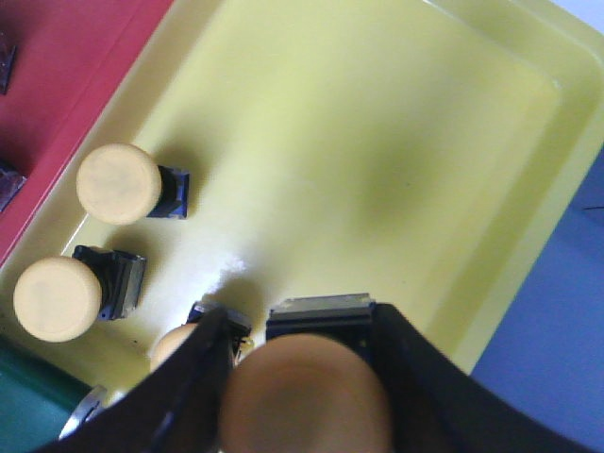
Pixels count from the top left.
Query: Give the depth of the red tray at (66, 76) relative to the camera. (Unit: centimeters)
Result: Roughly 29.2 cm
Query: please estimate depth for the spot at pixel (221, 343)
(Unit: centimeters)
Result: Roughly 9.7 cm
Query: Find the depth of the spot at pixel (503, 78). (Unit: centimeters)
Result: Roughly 29.7 cm
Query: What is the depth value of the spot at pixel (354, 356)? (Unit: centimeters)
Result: Roughly 9.8 cm
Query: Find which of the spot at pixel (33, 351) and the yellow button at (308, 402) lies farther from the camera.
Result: The spot at pixel (33, 351)
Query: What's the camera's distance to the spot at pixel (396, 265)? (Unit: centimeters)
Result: Roughly 28.6 cm
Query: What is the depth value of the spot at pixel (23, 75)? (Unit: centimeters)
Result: Roughly 29.1 cm
